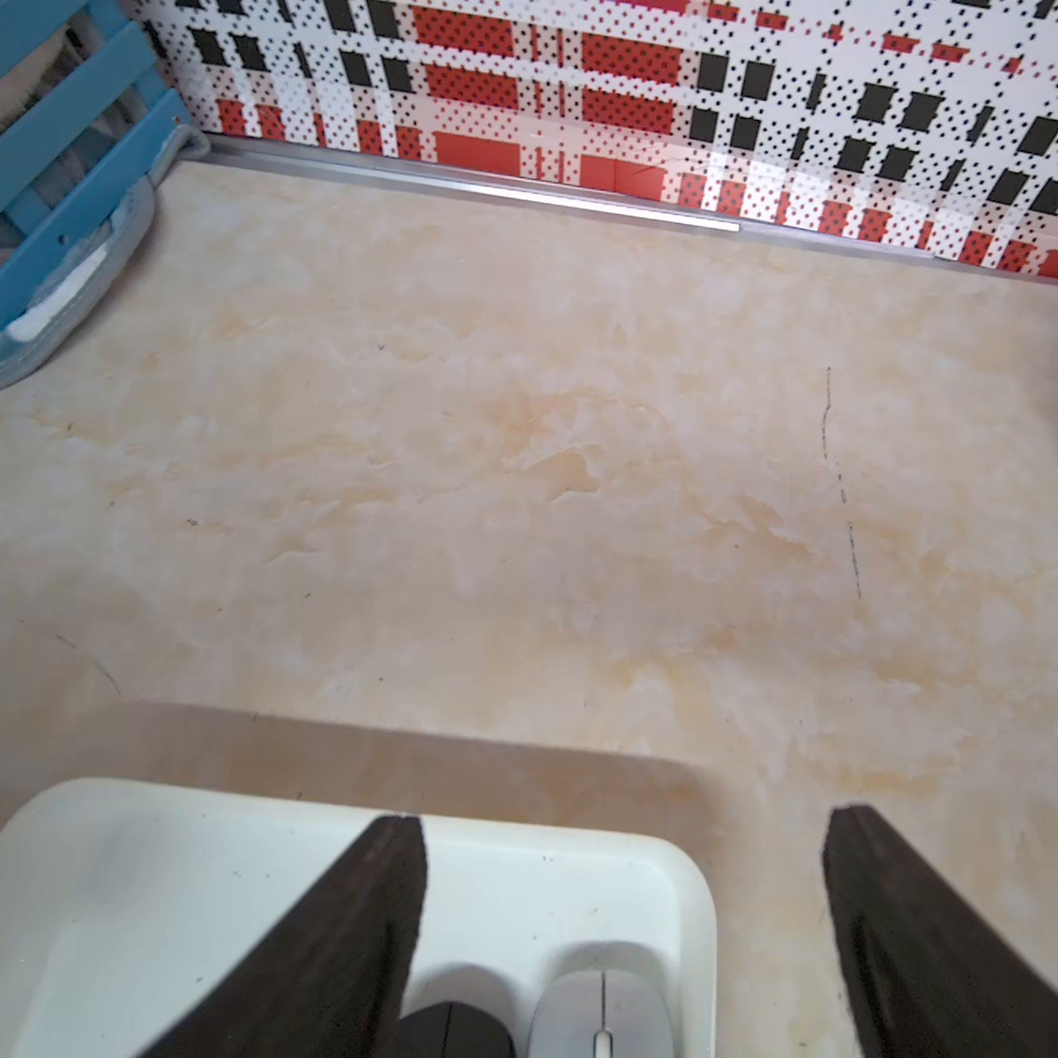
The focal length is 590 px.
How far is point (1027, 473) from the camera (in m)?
0.363
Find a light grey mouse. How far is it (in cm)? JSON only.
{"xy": [603, 1016], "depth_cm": 22.3}
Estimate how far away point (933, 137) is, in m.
0.408
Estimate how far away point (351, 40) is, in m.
0.415
